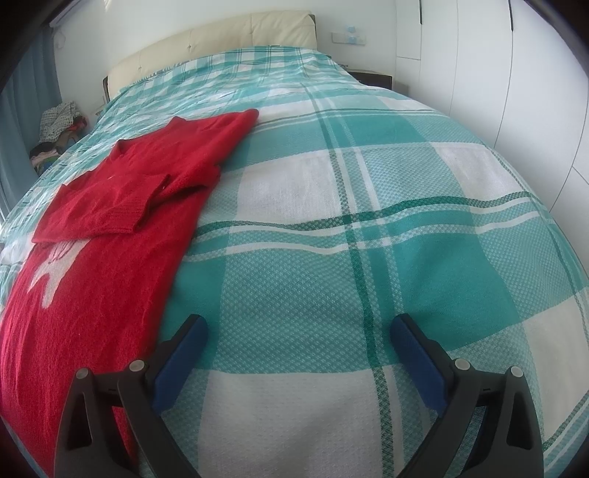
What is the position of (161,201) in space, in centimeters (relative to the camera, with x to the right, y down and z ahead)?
(-11.1, -4.2, 15.7)

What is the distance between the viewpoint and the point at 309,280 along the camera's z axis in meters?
0.11

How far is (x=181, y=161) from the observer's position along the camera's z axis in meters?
0.19

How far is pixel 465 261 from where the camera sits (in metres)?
0.10

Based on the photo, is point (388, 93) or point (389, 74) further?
point (389, 74)

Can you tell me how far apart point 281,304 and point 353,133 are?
6.93 inches

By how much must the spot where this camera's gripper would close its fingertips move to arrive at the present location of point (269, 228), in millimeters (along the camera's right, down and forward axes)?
(-19, -52, 12)

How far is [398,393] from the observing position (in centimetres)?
7.2

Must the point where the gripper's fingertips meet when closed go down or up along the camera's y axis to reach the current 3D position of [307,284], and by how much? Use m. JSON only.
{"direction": "up", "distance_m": 0.021}

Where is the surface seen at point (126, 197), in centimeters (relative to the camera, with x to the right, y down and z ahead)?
(-16.2, -5.3, 16.5)

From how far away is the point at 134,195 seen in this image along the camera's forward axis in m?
0.16

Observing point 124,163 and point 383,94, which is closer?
point 124,163

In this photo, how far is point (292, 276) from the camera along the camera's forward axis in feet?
0.38

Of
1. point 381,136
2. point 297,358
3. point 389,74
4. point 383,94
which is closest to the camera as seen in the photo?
point 297,358

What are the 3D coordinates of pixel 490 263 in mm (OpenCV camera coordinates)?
(118, 6, 101)

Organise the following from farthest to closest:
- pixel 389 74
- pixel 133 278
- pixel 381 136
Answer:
pixel 389 74
pixel 381 136
pixel 133 278

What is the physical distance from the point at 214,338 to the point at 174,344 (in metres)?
0.02

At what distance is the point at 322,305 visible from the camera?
102 mm

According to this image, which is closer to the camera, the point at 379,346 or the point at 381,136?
the point at 379,346

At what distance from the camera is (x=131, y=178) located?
18.2cm

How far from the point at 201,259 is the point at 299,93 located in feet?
1.18

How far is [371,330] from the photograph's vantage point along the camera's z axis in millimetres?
92

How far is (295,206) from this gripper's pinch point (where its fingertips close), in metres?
0.07

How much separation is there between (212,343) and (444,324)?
0.351ft

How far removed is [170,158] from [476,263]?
0.28 m

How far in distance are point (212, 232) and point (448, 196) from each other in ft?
0.55

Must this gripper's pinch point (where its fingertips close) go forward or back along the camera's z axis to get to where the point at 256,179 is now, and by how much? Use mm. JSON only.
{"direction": "forward", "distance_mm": 45}
